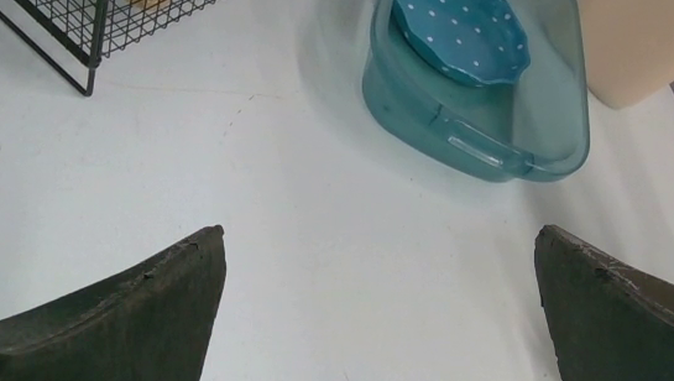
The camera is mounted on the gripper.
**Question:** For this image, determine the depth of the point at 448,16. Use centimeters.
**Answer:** 62.8 centimeters

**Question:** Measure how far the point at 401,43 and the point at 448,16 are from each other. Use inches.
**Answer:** 3.7 inches

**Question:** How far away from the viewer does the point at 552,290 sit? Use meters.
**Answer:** 0.129 meters

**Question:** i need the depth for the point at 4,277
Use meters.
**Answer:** 0.331 meters

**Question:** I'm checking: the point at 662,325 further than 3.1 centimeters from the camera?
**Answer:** Yes

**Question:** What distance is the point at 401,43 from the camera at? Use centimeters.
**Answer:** 57.8 centimeters

